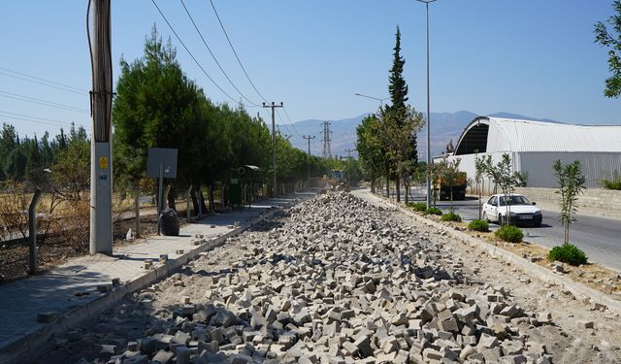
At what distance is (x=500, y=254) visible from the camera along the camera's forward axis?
46.8 feet

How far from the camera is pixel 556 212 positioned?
32969 mm

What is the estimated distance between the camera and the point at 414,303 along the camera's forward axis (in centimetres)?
791

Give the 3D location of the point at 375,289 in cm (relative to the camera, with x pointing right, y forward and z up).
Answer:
(108, 938, -178)

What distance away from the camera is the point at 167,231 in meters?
18.7

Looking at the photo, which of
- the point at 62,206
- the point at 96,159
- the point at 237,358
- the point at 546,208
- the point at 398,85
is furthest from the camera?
the point at 398,85

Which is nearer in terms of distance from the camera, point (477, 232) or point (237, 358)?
point (237, 358)

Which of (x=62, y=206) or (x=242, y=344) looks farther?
(x=62, y=206)

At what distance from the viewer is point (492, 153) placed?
177 feet

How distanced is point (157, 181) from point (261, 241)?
6.20 metres

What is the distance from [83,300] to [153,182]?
62.1 feet

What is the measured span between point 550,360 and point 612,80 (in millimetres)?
4623

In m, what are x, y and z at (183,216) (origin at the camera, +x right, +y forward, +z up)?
(-7.10, 31.88, -1.96)

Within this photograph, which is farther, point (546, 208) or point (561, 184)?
point (546, 208)

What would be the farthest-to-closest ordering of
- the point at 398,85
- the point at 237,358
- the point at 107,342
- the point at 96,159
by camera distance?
the point at 398,85 → the point at 96,159 → the point at 107,342 → the point at 237,358

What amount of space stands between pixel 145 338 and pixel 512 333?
173 inches

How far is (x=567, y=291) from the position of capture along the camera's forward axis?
9633mm

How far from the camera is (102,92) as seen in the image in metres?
13.0

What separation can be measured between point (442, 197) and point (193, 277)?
44046 millimetres

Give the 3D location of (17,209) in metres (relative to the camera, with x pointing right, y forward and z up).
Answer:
(-7.83, 15.23, -0.73)

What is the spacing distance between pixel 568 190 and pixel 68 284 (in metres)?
10.7

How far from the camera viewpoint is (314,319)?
742cm

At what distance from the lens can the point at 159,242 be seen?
1666 cm
